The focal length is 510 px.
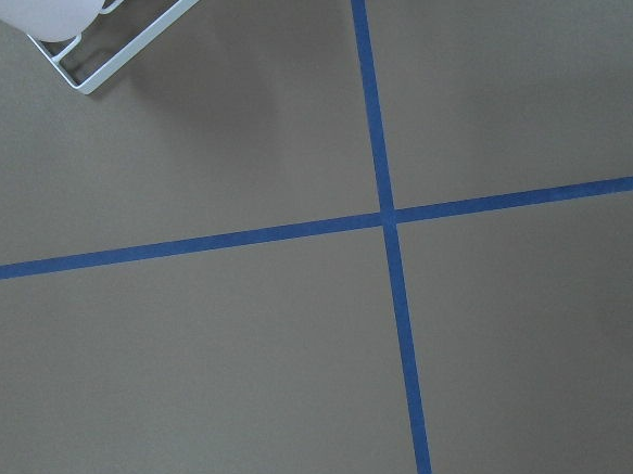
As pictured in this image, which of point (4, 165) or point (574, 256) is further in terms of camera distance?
point (4, 165)

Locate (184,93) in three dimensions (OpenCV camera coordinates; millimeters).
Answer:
(-95, -103, 369)

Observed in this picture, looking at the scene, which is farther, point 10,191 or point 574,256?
point 10,191

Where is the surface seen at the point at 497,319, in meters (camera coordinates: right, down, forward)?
(0.128, 0.058, 0.353)

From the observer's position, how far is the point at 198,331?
0.365 metres

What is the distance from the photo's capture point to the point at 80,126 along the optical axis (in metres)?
0.372

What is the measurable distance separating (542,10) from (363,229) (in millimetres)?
201

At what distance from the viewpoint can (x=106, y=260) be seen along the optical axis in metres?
0.369

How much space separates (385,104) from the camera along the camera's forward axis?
14.20 inches

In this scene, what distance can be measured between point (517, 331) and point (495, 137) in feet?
0.454

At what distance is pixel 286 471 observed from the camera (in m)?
0.360

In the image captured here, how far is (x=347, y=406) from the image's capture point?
35.8 centimetres

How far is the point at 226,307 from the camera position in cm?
36.4

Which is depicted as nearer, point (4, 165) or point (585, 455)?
point (585, 455)

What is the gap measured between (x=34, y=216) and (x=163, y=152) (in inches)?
4.17

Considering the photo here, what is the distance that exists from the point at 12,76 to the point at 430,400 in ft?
1.259

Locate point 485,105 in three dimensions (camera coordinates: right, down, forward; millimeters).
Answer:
(120, -93, 357)

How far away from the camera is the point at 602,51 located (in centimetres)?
35.4

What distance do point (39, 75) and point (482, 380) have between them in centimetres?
38.8

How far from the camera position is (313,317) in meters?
0.360

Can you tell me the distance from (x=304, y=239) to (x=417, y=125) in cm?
11.4
